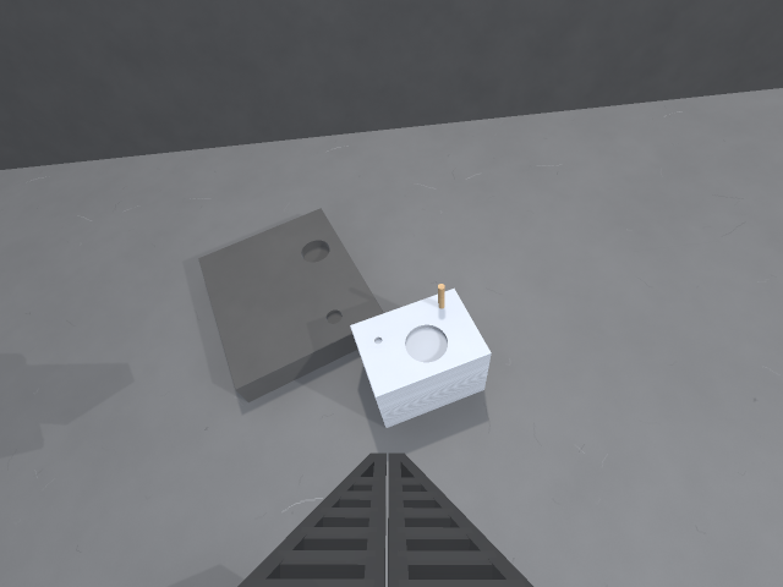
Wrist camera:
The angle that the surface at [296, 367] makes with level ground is 89 deg.
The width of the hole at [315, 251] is 1.1 inches.
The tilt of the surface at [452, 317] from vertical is 90 deg.
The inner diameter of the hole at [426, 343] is 1.1 inches.
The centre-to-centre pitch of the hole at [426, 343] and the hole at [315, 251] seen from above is 6.1 inches.
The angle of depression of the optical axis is 54 deg.
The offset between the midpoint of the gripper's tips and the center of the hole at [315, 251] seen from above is 9.5 inches.
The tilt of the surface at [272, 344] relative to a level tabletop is 0 deg.
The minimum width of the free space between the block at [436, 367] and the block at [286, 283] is 0.6 inches.
